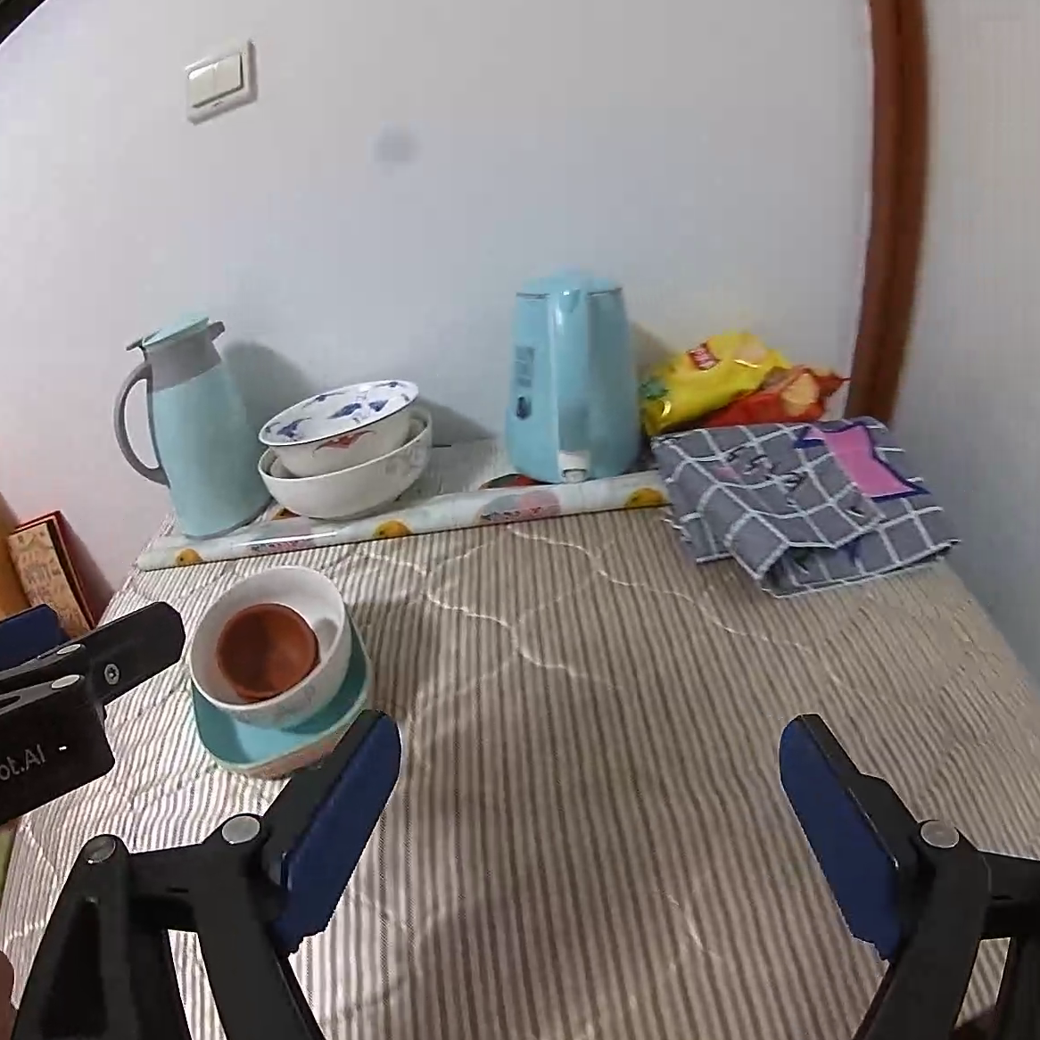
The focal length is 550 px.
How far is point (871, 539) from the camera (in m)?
0.47
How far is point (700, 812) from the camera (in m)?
0.30
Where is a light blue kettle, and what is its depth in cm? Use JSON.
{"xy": [571, 382], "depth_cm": 44.2}
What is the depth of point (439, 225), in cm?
50.6
